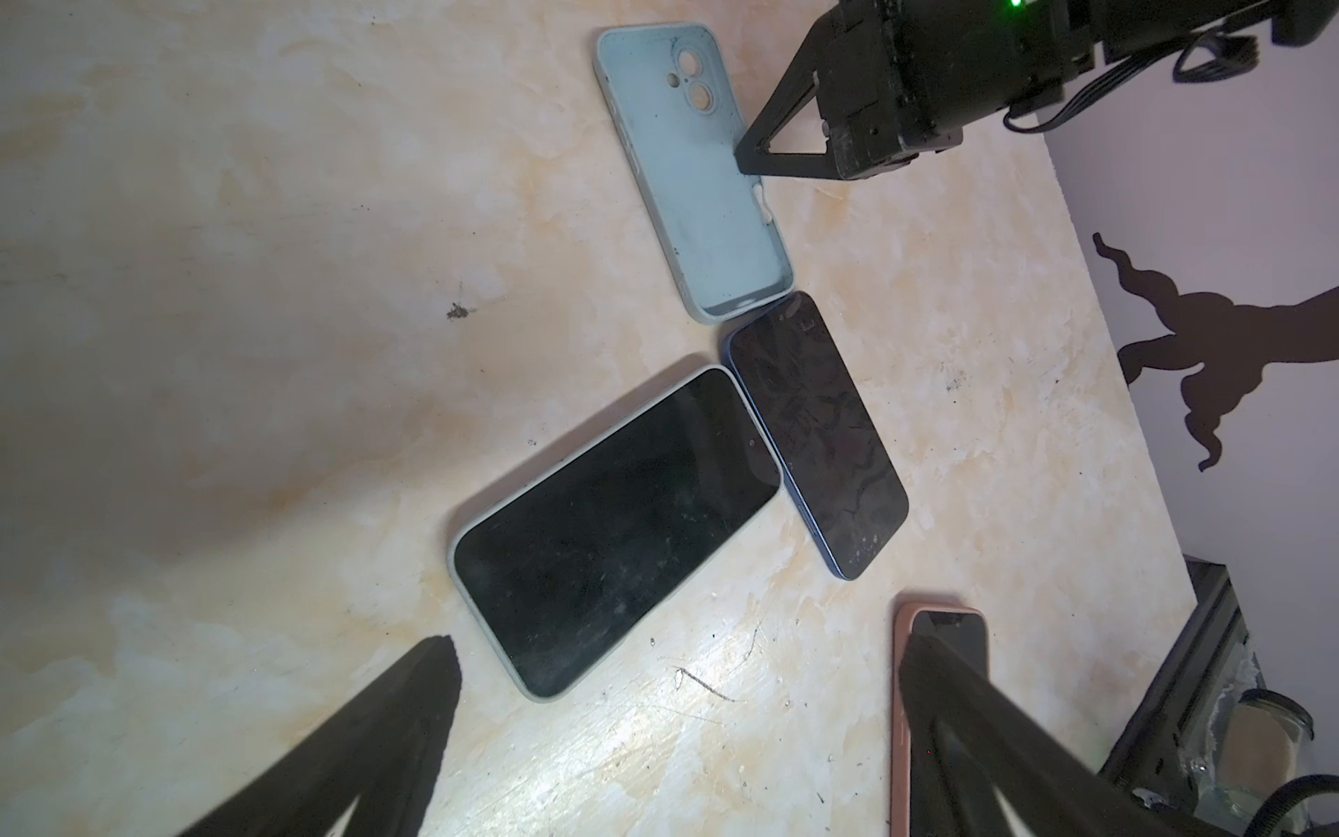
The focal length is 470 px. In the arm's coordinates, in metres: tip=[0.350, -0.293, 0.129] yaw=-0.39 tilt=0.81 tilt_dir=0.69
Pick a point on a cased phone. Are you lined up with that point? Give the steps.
Cased phone: at (615, 528)
Where the gripper would land, going straight down: (556, 590)
Error right in the picture ≈ 0.024 m
Error up in the picture ≈ 0.023 m
Picture right, in the arm's axes = (cos(yaw), sin(yaw)) = (cos(-0.39), sin(-0.39)) = (0.925, -0.380)
Picture up, in the arm's axes = (-sin(yaw), cos(yaw)) = (0.380, 0.925)
Move = error right × picture right + error up × picture up = 0.024 × (0.925, -0.380) + 0.023 × (0.380, 0.925) = (0.031, 0.012) m
Goal = tip + move = (0.350, -0.293) + (0.031, 0.012) = (0.381, -0.281) m
Length of the move = √(0.031² + 0.012²) = 0.033 m
Lined up (within 0.02 m)? 0.033 ≥ 0.02, so no
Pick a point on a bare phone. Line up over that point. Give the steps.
Bare phone: at (817, 441)
Where the gripper would land, going straight down: (556, 590)
Error right in the picture ≈ 0.142 m
Error up in the picture ≈ 0.066 m
Picture right, in the arm's axes = (cos(yaw), sin(yaw)) = (cos(-0.39), sin(-0.39)) = (0.925, -0.380)
Picture up, in the arm's axes = (-sin(yaw), cos(yaw)) = (0.380, 0.925)
Move = error right × picture right + error up × picture up = 0.142 × (0.925, -0.380) + 0.066 × (0.380, 0.925) = (0.156, 0.007) m
Goal = tip + move = (0.350, -0.293) + (0.156, 0.007) = (0.506, -0.286) m
Length of the move = √(0.156² + 0.007²) = 0.156 m
Already lined up (within 0.02 m)? 0.156 ≥ 0.02, so no
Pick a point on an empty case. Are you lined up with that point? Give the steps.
Empty case: at (695, 183)
Where the gripper would land, going straight down: (556, 590)
Error right in the picture ≈ 0.066 m
Error up in the picture ≈ 0.197 m
Picture right, in the arm's axes = (cos(yaw), sin(yaw)) = (cos(-0.39), sin(-0.39)) = (0.925, -0.380)
Picture up, in the arm's axes = (-sin(yaw), cos(yaw)) = (0.380, 0.925)
Move = error right × picture right + error up × picture up = 0.066 × (0.925, -0.380) + 0.197 × (0.380, 0.925) = (0.136, 0.157) m
Goal = tip + move = (0.350, -0.293) + (0.136, 0.157) = (0.486, -0.136) m
Length of the move = √(0.136² + 0.157²) = 0.208 m
Lined up (within 0.02 m)? 0.208 ≥ 0.02, so no
